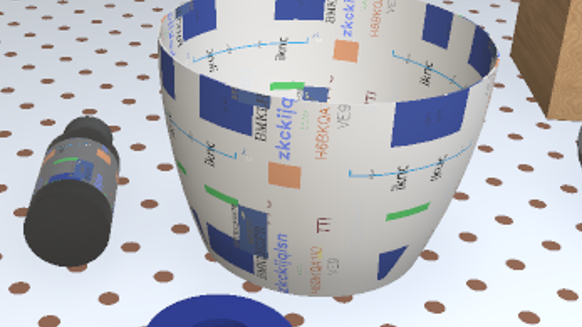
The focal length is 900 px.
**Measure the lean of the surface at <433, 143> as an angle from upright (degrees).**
Approximately 6°

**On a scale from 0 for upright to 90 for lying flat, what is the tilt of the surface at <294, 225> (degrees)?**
Approximately 13°

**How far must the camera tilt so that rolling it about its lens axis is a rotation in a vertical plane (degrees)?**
Approximately 28°

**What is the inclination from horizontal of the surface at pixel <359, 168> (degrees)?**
Approximately 83°

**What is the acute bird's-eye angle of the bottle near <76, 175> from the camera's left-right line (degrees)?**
Approximately 84°

